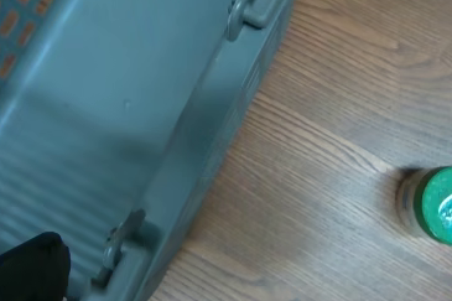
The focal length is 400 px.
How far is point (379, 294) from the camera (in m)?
0.394
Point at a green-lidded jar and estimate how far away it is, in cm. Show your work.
Position in the image: (447, 195)
Edge pixels: (448, 167), (448, 244)
Apparent size = 244 - 167 = 77 px
Actual size: about 6.1 cm
Depth = focal length * actual size / apparent size = 400 * 6.1 / 77 = 31.7 cm
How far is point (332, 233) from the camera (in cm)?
40.5
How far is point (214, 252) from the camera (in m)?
0.405
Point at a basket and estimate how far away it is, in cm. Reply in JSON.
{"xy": [89, 3], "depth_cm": 44.2}
